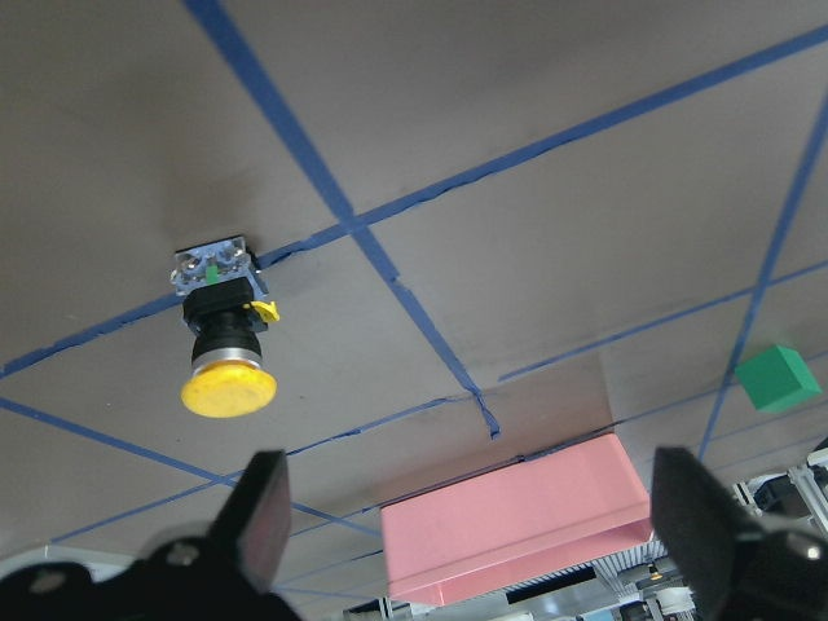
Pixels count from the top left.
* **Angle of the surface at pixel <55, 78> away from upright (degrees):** 90
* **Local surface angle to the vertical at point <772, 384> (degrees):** 15
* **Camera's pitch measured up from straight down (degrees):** 58
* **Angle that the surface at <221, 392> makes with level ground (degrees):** 5
